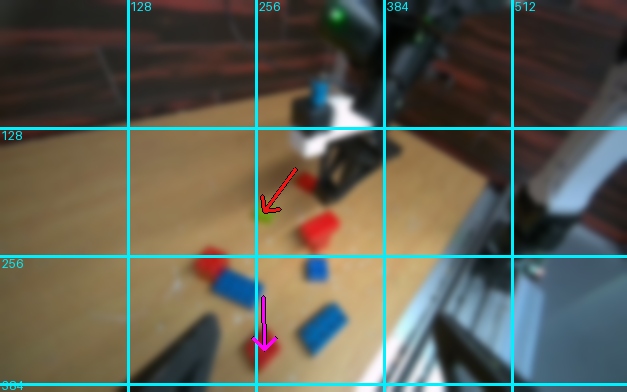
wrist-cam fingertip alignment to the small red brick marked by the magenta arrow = Left by 6.9 cm; down by 18.5 cm
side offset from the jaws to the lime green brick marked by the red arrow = Left by 10.0 cm
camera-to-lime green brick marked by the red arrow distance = 39.9 cm
